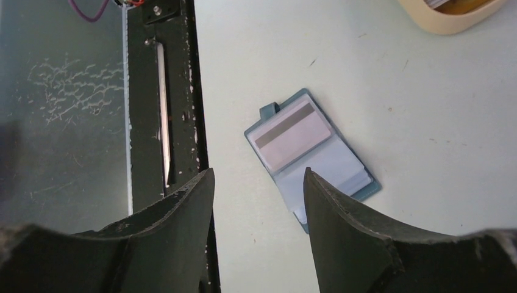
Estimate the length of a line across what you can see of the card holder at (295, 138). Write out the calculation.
Physical span ≈ 10.1 cm
Opposite edges: (272, 177), (342, 136)
Apparent span = √((342 − 272)² + (177 − 136)²) = 81 px
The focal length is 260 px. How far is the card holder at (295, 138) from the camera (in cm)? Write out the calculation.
Distance = focal length × physical span / apparent span = 260 × 10.1 / 81 = 32.4 cm
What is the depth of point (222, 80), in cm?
39.3
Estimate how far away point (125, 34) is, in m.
0.462
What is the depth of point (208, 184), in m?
0.129
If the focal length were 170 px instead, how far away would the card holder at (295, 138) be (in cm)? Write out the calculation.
Distance = focal length × physical span / apparent span = 170 × 10.1 / 81 = 21.2 cm
